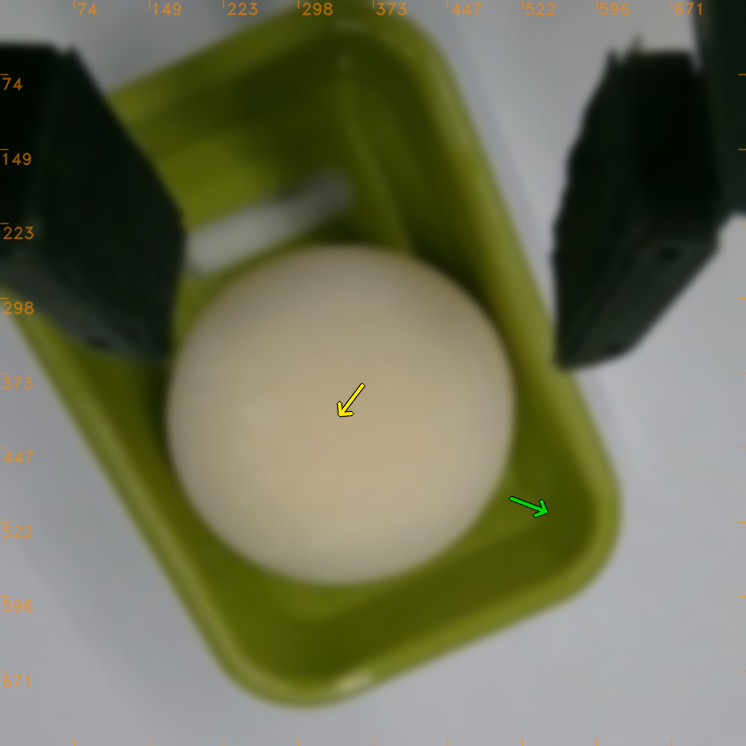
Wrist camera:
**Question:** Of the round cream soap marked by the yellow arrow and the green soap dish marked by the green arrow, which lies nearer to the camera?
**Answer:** The round cream soap

